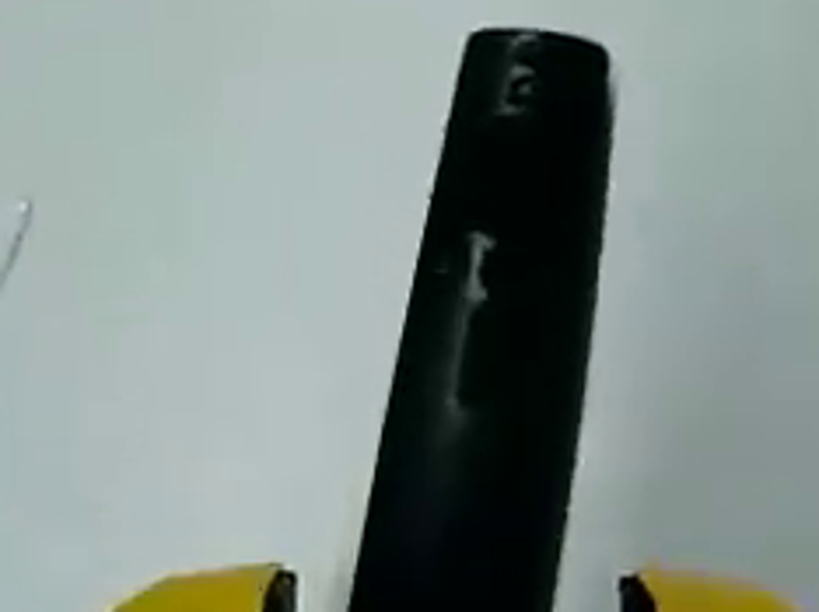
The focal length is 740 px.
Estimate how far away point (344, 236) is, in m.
0.18
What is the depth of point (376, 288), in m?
0.18
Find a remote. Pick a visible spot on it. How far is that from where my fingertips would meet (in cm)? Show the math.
Where the fingertips would meet: at (453, 484), depth ≈ 12.4 cm
Remote: at (488, 347), depth ≈ 16.0 cm
Ahead = object depth - fingertip depth = 16.0 - 12.4 = 3.6 cm
Right of the fingertips ≈ 0.7 cm
Down from the fingertips ≈ -1.8 cm
Total distance = √(ahead² + right² + down²) = √(3.6² + 0.7² + (-1.8)²) = 4.1 cm
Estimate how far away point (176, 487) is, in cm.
15.8
